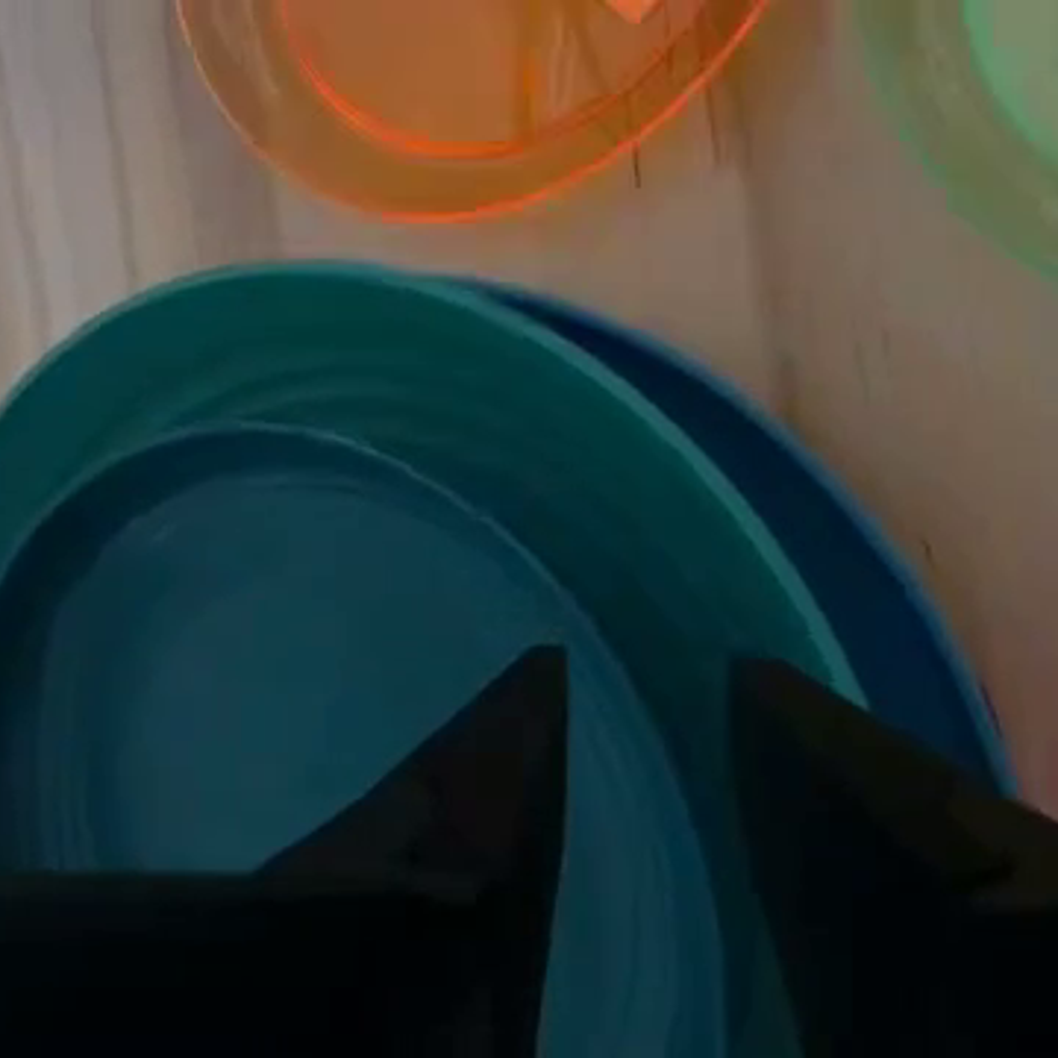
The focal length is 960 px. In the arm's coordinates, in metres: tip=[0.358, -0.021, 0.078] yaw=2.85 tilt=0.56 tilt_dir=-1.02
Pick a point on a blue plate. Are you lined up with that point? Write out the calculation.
Blue plate: pixel (880, 559)
Spot straight below the gripper: (814, 642)
Gap right in the image ≈ 0.014 m
Gap up in the image ≈ 0.017 m
Image right, in the arm's axes = (cos(yaw), sin(yaw)) = (cos(2.85), sin(2.85)) = (-0.958, 0.287)
Image up, in the arm's axes = (-sin(yaw), cos(yaw)) = (-0.287, -0.958)
Move = gap right · image right + gap up · image up = 0.014 · (-0.958, 0.287) + 0.017 · (-0.287, -0.958) = (-0.018, -0.012) m
Goal = tip + move = (0.358, -0.021) + (-0.018, -0.012) = (0.340, -0.033) m
Distance to move = √((-0.018)² + (-0.012)²) = 0.022 m
Lined up (within 0.02 m)? 0.022 ≥ 0.02, so no
